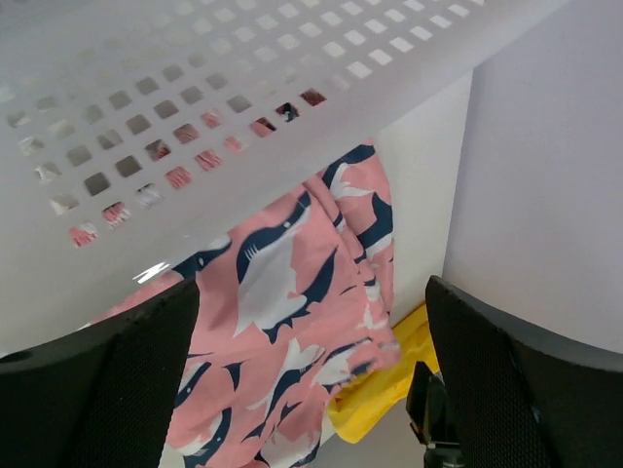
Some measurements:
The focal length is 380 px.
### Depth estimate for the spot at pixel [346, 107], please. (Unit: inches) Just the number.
5.3

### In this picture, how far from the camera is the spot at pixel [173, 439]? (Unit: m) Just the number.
0.320

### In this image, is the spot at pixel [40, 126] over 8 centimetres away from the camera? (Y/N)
Y

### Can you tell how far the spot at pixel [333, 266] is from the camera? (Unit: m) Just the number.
0.320

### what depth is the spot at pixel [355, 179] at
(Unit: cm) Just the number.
29.9

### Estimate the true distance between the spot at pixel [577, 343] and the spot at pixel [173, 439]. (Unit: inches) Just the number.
13.1

